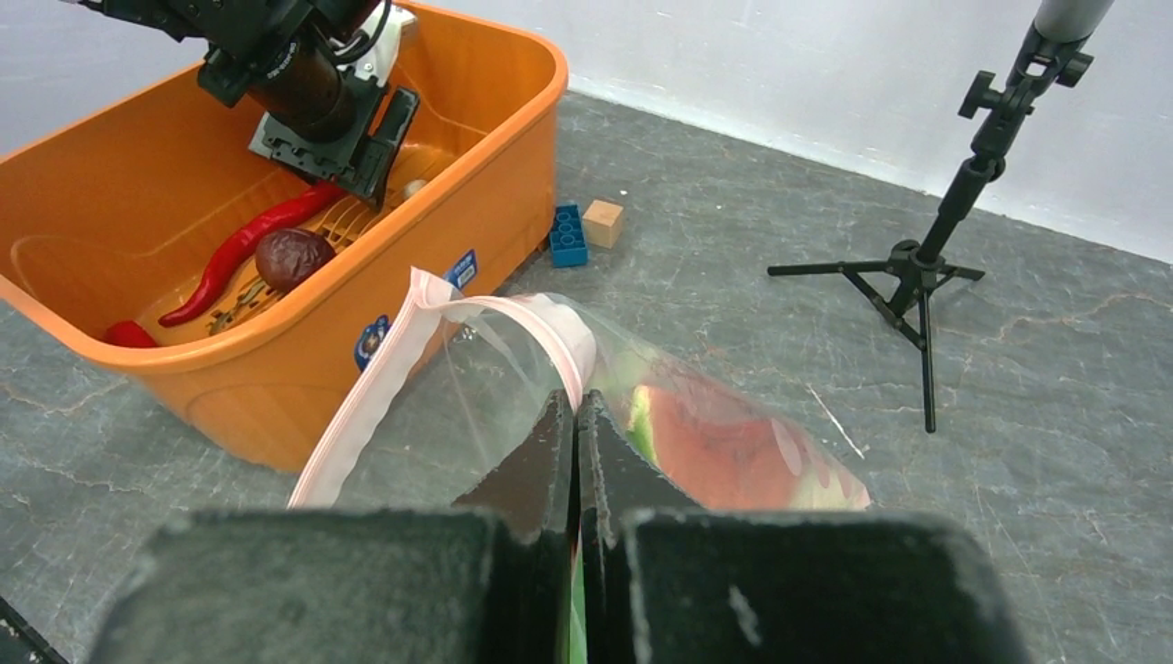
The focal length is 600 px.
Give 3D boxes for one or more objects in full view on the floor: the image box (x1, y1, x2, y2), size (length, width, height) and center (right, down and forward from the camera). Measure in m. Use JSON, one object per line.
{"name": "wooden block", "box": [582, 201, 624, 249], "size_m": [0.032, 0.031, 0.030], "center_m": [0.016, -0.096, 0.556]}

